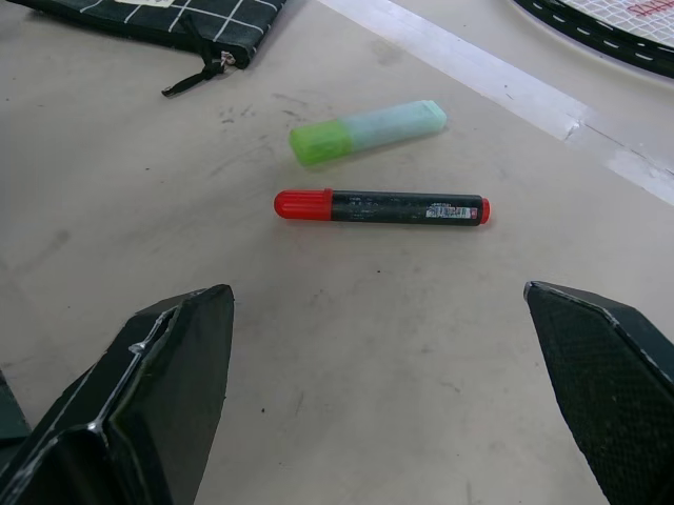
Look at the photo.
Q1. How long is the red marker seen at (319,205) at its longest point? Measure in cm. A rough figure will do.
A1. 11 cm

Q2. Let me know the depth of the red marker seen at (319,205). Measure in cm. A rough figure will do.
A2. 21 cm

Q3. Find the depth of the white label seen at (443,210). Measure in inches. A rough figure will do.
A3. 8 in

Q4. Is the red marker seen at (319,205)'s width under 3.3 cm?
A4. yes

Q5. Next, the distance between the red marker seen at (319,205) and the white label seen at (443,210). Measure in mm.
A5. 62 mm

